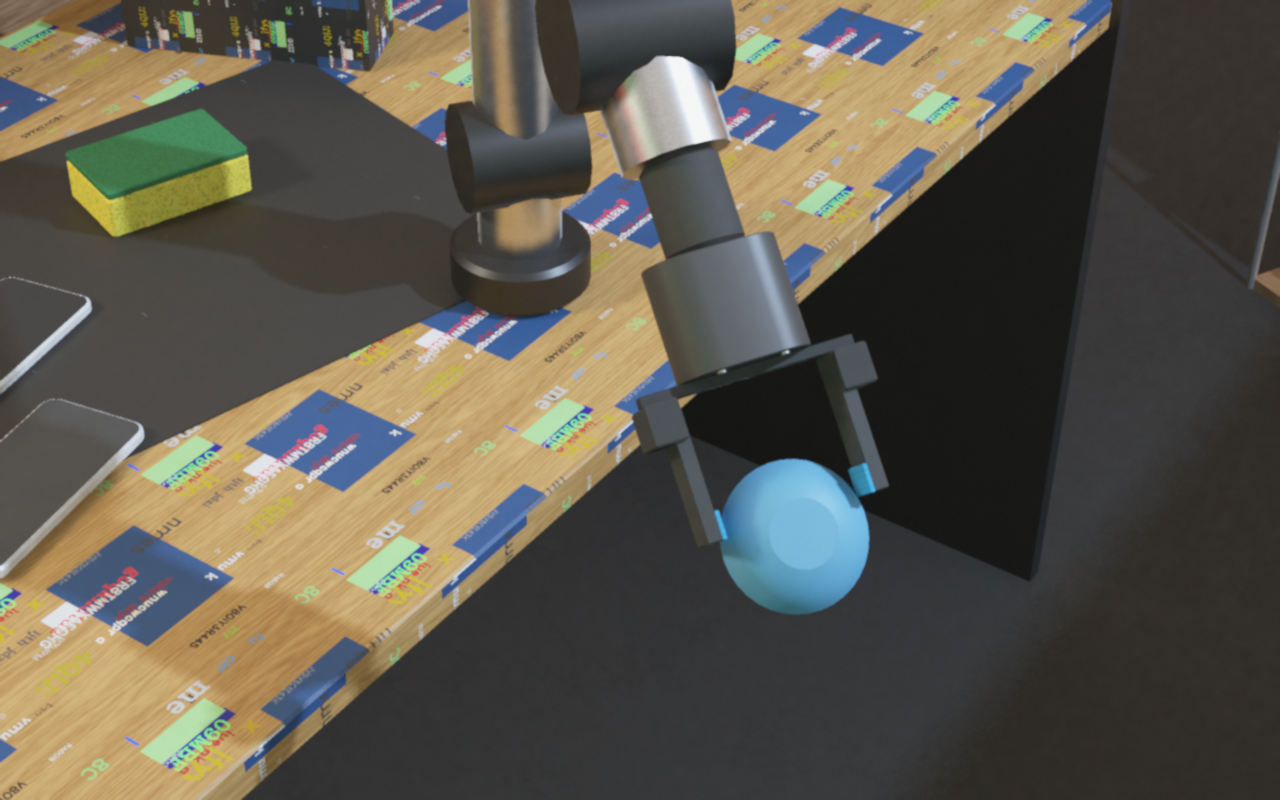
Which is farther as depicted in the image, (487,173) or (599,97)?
(487,173)

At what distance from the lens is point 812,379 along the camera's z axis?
91.89 inches

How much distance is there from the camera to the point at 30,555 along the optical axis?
129.6 cm

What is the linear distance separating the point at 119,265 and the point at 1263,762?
120.6cm

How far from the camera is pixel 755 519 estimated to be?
106.7 cm

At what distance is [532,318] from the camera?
59.01 inches

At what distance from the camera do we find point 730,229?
3.516ft

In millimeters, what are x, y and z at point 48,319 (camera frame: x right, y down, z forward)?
(-403, -55, 1474)

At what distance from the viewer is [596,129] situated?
1.706 metres

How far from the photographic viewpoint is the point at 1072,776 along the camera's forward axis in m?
2.077

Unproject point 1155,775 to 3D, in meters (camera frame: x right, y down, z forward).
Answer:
(0.495, 0.361, 2.079)

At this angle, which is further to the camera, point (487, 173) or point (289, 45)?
point (289, 45)

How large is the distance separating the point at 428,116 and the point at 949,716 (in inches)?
32.71

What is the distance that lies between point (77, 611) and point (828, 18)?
89.8cm

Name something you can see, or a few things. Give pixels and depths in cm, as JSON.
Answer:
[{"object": "bowl", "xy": [794, 536], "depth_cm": 106.7}]

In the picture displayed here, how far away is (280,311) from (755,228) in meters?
0.354

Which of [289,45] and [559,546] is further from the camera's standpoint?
[559,546]

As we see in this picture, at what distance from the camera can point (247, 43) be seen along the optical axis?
5.848 feet
